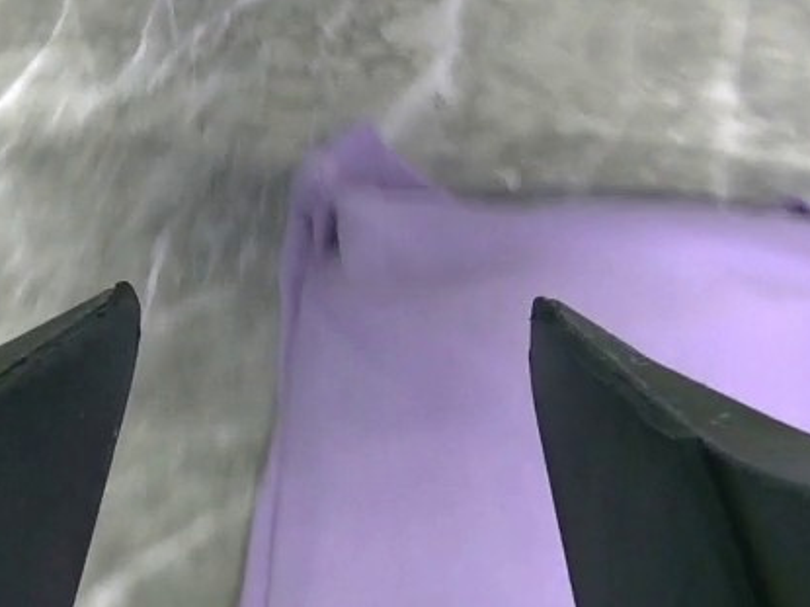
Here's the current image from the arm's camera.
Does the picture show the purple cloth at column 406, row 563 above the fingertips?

No.

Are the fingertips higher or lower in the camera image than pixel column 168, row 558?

The fingertips are higher in the camera image.

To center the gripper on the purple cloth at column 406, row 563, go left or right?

Should be right.

